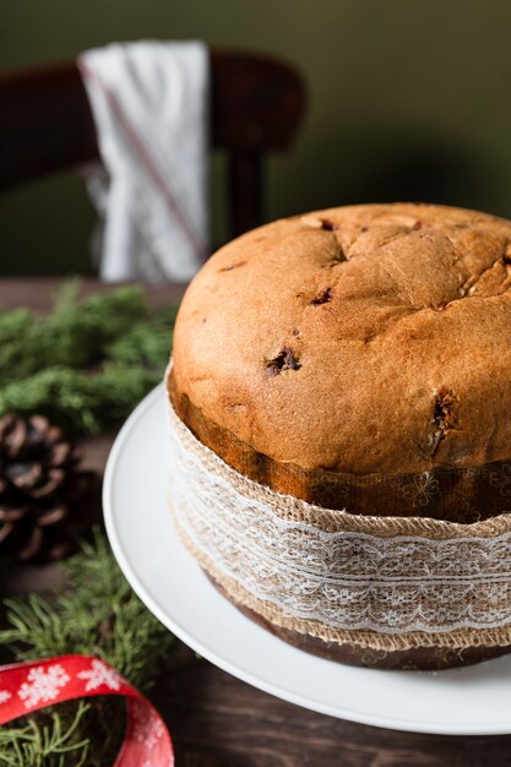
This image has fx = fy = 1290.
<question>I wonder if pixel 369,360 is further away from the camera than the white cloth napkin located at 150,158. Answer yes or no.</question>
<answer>no</answer>
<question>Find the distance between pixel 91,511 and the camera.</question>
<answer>Approximately 102.1 cm.</answer>
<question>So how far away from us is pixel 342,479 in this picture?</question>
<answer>About 82.6 cm from the camera.</answer>
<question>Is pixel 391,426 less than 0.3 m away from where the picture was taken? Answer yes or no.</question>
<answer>no</answer>
